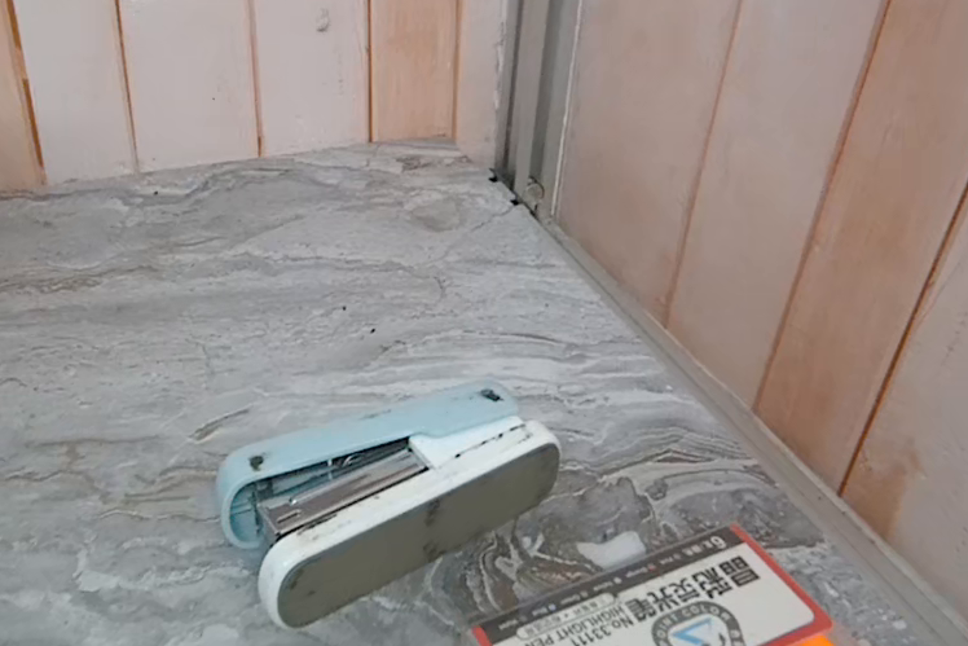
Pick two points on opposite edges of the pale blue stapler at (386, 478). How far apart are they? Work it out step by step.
Physical span ≈ 4.7 cm
Opposite edges: (356, 418), (428, 560)
Apparent span = sqrt((428 - 356)^2 + (560 - 418)^2) = 159 px
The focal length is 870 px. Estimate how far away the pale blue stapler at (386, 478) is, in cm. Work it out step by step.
Depth = focal length * physical span / apparent span = 870 * 4.7 / 159 = 25.7 cm
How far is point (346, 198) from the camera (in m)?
0.466
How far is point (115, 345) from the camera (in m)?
0.357
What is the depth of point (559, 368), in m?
0.350
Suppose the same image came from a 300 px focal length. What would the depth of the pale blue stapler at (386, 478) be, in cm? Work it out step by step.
Depth = focal length * physical span / apparent span = 300 * 4.7 / 159 = 8.9 cm
